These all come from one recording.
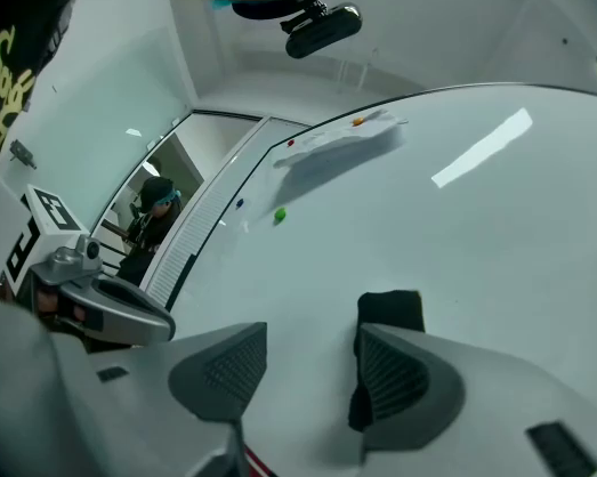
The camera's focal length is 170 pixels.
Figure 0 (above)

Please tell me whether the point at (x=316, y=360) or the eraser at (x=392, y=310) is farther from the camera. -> the point at (x=316, y=360)
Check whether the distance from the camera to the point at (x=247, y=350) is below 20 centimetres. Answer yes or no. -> yes
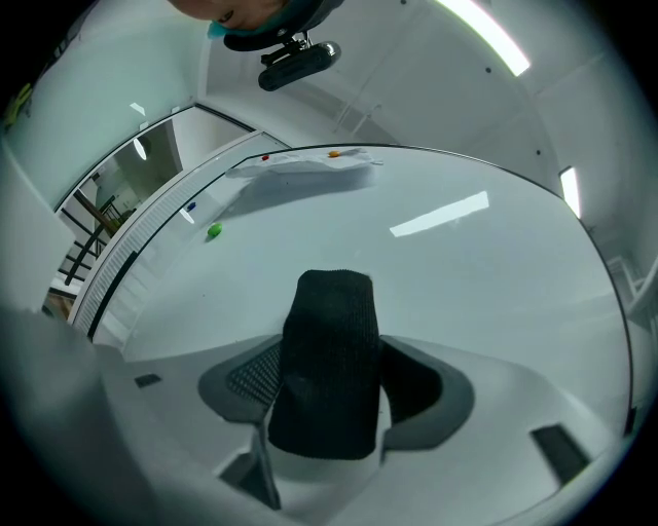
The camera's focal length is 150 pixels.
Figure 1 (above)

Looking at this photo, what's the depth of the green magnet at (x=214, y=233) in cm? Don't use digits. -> twenty-two centimetres
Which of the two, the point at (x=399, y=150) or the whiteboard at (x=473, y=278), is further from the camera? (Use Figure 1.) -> the point at (x=399, y=150)
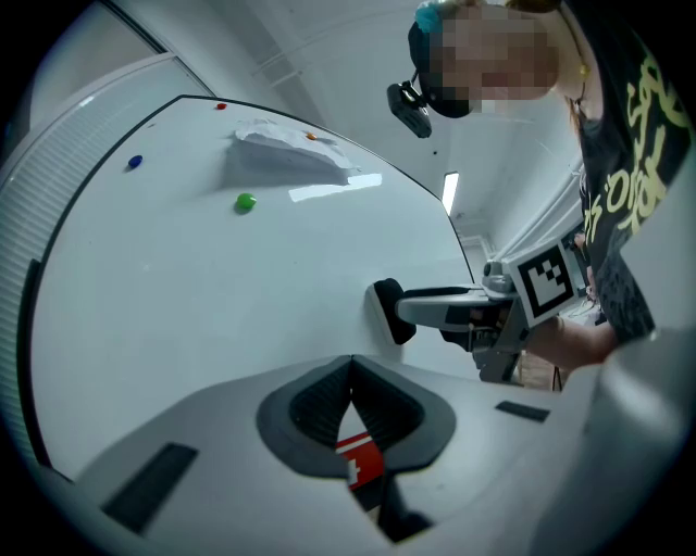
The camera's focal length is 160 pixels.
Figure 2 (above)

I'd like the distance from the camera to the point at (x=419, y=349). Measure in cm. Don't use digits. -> twenty-nine centimetres
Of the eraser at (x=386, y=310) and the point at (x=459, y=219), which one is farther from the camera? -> the point at (x=459, y=219)
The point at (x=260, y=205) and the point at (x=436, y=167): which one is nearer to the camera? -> the point at (x=260, y=205)
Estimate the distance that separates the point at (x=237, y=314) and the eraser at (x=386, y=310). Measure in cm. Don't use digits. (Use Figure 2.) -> twenty-one centimetres
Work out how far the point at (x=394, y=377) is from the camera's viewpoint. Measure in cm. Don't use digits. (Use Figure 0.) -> six centimetres
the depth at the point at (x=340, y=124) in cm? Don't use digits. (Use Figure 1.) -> one hundred sixty-five centimetres
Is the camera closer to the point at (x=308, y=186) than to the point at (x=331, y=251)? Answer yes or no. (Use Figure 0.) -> no
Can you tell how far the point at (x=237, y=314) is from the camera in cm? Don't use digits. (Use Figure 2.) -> seventeen centimetres
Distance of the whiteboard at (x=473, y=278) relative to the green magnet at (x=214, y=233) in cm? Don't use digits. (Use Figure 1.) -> thirty-four centimetres
